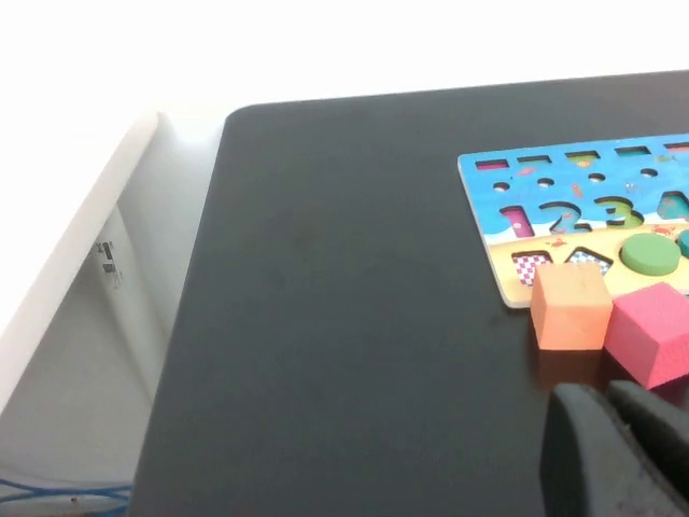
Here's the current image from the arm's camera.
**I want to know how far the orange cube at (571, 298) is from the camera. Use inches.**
14.0 inches

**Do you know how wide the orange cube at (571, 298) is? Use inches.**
1.7 inches

